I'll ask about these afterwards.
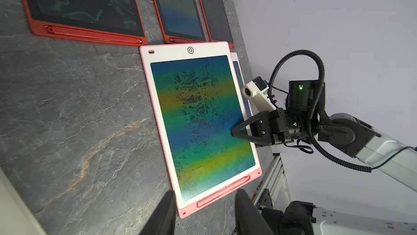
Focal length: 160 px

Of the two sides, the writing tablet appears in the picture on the left.
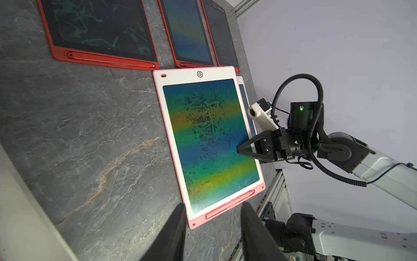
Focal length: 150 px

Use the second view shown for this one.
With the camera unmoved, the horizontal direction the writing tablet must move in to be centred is right.
